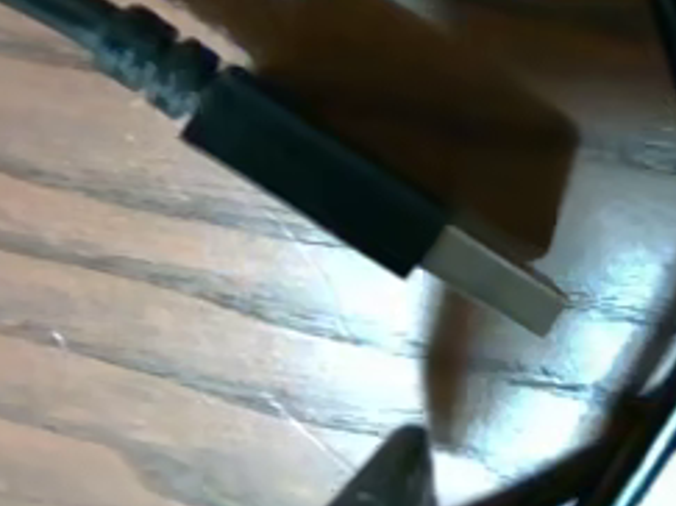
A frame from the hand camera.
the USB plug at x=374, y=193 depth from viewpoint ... 8 cm.
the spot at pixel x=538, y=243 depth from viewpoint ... 9 cm.
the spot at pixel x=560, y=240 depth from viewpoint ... 8 cm.
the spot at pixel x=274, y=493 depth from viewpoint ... 12 cm.
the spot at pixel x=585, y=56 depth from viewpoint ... 7 cm.
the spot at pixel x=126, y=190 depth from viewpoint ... 10 cm.
